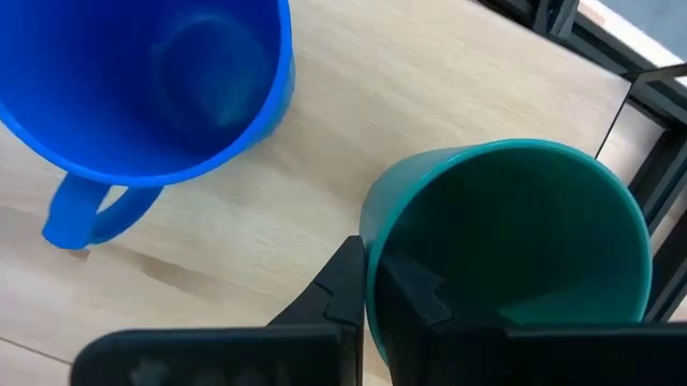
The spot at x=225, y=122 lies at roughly 188 millimetres from the camera.
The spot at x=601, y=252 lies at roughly 109 millimetres from the camera.
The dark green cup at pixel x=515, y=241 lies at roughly 140 millimetres from the camera.
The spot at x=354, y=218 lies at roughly 204 millimetres from the camera.
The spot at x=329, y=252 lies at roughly 206 millimetres from the camera.
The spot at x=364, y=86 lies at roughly 192 millimetres from the camera.
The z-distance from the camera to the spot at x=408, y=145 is 199 millimetres.
